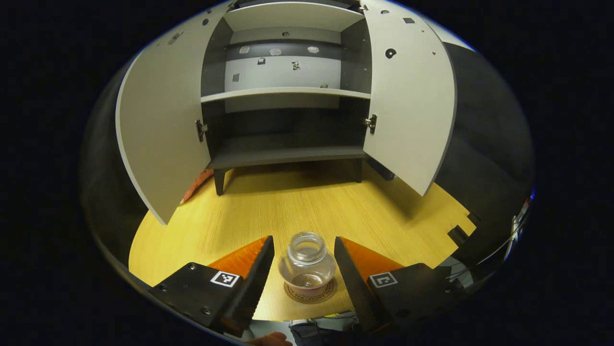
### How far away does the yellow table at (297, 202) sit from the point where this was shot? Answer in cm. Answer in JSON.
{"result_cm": 38.3}

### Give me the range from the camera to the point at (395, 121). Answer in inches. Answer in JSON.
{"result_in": 10.4}

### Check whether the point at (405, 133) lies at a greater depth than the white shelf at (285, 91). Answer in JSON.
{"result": false}

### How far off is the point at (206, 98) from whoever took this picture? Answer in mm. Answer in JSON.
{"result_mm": 256}

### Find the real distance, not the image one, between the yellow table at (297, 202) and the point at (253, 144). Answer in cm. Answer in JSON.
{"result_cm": 23.4}

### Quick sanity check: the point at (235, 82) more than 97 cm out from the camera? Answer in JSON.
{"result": false}

